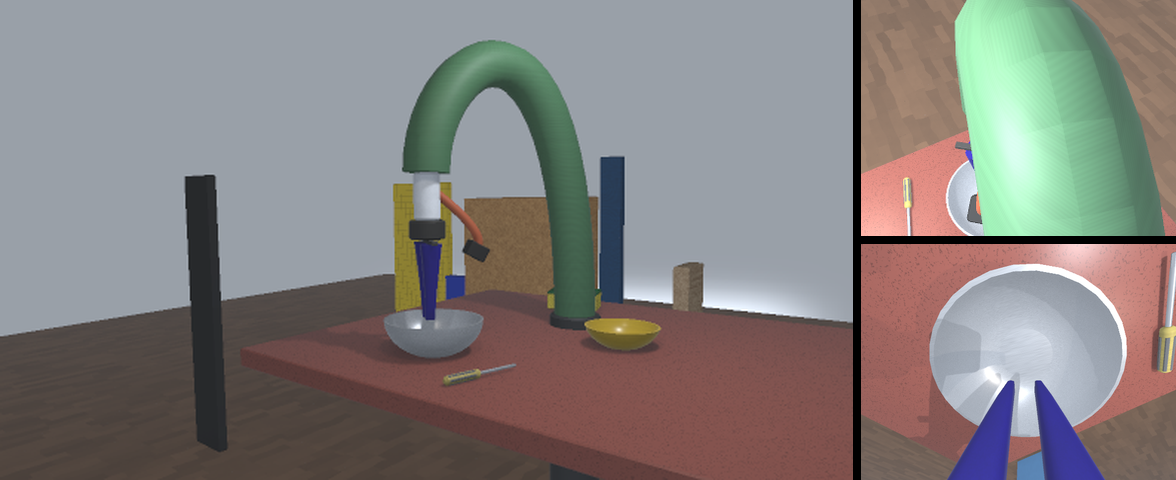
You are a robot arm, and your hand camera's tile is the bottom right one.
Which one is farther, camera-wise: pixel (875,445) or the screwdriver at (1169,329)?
pixel (875,445)
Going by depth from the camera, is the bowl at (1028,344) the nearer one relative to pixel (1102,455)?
Yes
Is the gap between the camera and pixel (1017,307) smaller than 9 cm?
No
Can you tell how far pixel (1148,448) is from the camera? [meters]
1.439
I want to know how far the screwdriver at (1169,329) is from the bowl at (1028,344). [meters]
0.139
